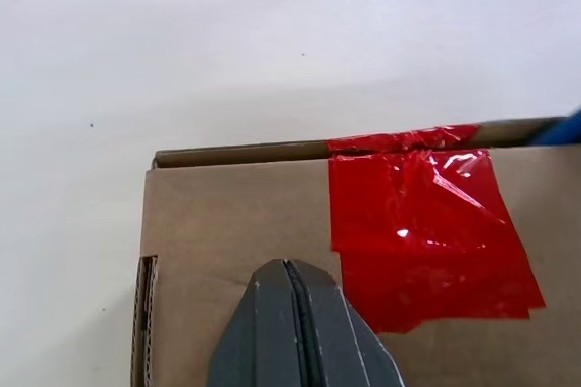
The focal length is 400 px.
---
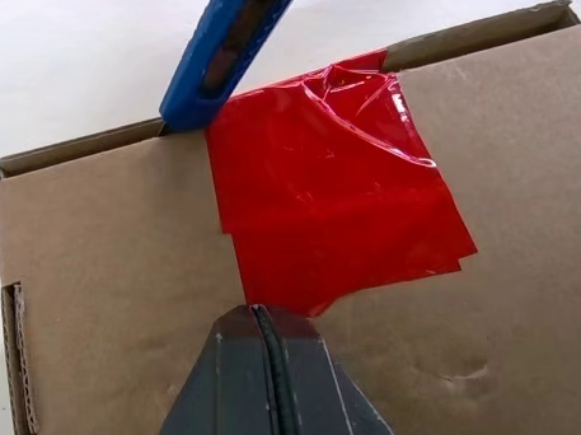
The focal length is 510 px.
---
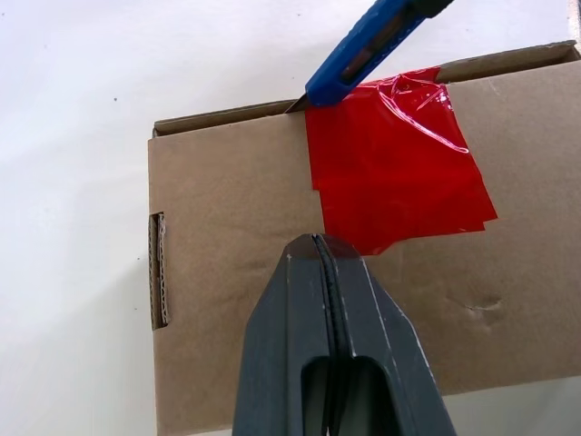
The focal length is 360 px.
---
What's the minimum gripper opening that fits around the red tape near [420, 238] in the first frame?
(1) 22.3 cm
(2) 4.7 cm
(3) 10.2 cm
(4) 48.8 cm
(2)
